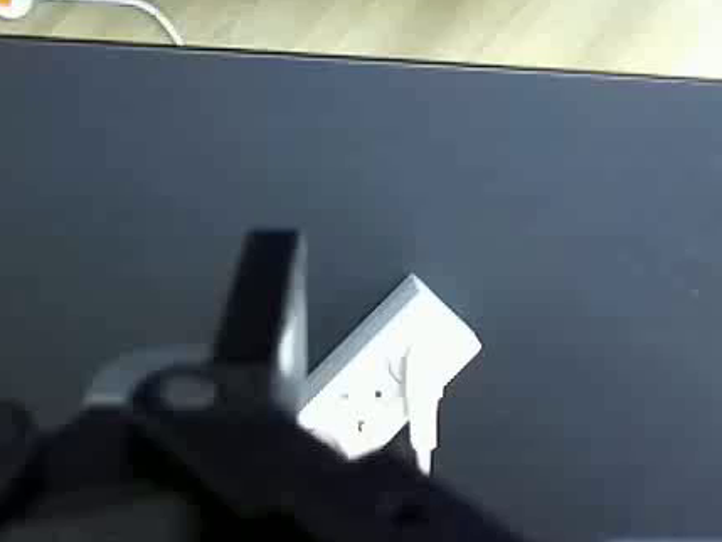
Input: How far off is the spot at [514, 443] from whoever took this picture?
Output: 76.4 cm
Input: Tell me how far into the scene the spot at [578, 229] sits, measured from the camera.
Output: 73.3 cm
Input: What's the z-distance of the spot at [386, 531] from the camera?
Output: 9.2 cm
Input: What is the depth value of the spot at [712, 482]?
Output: 79.0 cm
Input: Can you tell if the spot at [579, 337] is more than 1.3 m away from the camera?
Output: no
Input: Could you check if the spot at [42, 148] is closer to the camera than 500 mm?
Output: no
